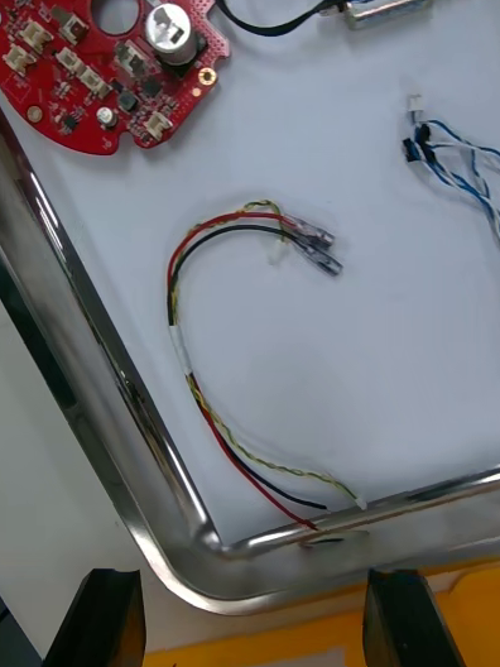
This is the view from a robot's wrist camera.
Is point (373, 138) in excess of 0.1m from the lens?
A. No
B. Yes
B
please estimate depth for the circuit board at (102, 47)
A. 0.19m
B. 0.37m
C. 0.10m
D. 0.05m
A
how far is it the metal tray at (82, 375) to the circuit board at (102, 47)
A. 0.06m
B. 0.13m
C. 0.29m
B
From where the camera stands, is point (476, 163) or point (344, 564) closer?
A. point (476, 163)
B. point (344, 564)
A
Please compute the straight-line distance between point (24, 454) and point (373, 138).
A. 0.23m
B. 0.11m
A
